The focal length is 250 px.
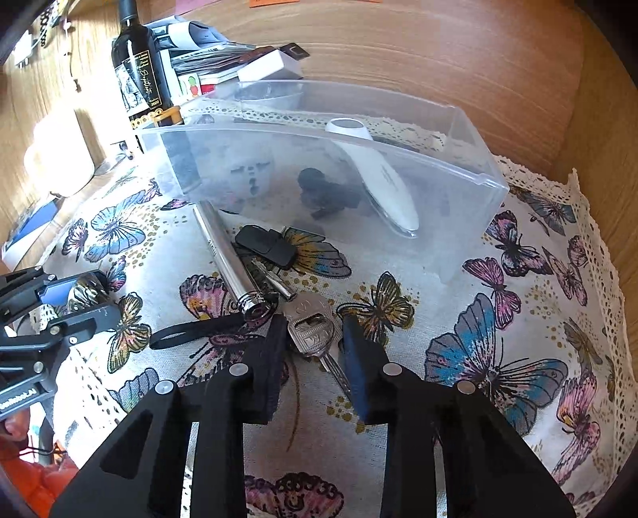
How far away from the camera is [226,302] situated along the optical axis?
13.2 centimetres

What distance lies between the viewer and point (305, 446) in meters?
0.086

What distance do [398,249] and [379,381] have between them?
0.092 metres

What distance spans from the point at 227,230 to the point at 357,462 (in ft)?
0.532

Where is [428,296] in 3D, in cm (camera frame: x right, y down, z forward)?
(6.7, 1.9, 13.2)

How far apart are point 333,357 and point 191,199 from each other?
0.547 feet

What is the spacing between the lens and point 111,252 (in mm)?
156

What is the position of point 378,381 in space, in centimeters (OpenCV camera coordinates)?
(2.2, 3.9, 7.4)

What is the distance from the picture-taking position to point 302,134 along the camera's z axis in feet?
0.344

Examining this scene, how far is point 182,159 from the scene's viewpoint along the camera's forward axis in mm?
148

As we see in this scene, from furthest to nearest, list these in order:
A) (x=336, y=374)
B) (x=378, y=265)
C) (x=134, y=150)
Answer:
(x=134, y=150) > (x=378, y=265) > (x=336, y=374)

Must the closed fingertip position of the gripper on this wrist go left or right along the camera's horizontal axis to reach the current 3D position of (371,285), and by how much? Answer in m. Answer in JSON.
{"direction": "right", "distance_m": 0.032}

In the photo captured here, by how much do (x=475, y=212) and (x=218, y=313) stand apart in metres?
0.144

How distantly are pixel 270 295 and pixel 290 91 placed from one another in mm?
239

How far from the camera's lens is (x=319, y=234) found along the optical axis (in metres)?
0.162

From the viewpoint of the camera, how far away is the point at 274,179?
0.137m

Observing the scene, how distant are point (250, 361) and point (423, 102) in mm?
252

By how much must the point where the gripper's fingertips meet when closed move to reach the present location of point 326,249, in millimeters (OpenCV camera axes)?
(7, -46, 23)

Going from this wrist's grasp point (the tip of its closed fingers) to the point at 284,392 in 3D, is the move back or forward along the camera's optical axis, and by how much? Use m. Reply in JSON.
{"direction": "back", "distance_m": 0.027}

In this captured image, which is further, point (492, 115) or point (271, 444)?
point (492, 115)

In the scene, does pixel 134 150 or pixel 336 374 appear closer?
pixel 336 374

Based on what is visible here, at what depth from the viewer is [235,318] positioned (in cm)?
12.5

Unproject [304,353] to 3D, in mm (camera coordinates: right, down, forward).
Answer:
(-4, 42, 110)

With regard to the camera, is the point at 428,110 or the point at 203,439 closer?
the point at 203,439

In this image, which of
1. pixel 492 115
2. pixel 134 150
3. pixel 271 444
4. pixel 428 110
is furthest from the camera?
pixel 134 150

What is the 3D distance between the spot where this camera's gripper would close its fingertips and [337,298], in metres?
0.022

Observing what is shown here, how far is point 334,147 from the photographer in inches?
4.17
